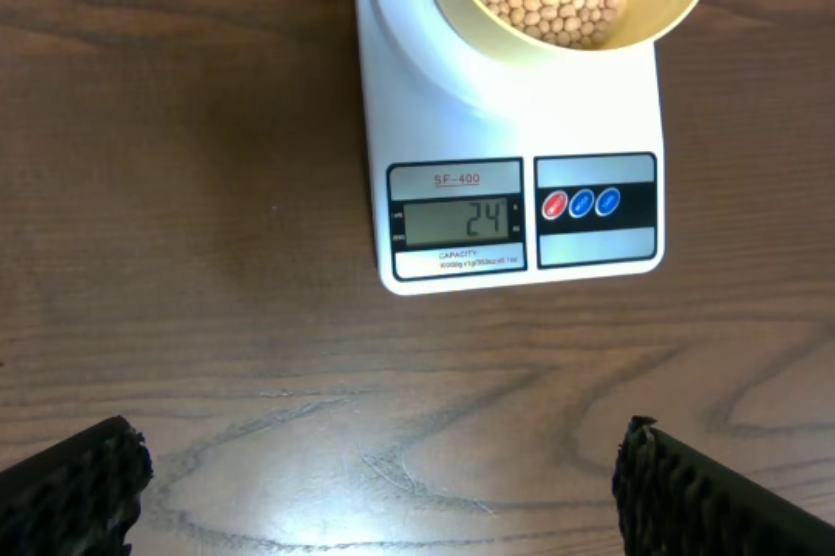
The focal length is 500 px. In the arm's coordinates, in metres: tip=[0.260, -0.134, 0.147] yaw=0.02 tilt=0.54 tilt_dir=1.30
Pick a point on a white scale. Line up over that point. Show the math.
White scale: pixel (518, 155)
Where the gripper would land: (329, 365)
Gap right in the image ≈ 0.087 m
Gap up in the image ≈ 0.103 m
Image right, in the arm's axes = (cos(yaw), sin(yaw)) = (cos(0.02), sin(0.02)) = (1.000, 0.020)
Image up, in the arm's axes = (-sin(yaw), cos(yaw)) = (-0.020, 1.000)
Move = gap right × image right + gap up × image up = 0.087 × (1.000, 0.020) + 0.103 × (-0.020, 1.000) = (0.085, 0.105) m
New position = tip + move = (0.260, -0.134) + (0.085, 0.105) = (0.345, -0.029) m
Length of the move = √(0.085² + 0.105²) = 0.135 m
Already lined up (within 0.02 m)? 0.135 ≥ 0.02, so no
